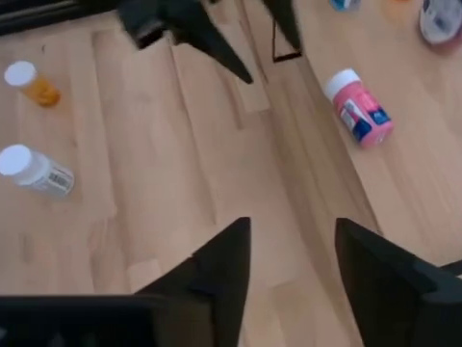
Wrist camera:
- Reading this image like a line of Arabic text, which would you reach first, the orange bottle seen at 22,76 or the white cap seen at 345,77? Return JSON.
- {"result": "the white cap"}
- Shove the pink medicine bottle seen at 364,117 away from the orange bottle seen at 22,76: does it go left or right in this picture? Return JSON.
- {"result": "right"}
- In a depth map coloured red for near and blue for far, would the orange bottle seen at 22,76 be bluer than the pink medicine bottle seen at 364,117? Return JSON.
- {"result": "yes"}
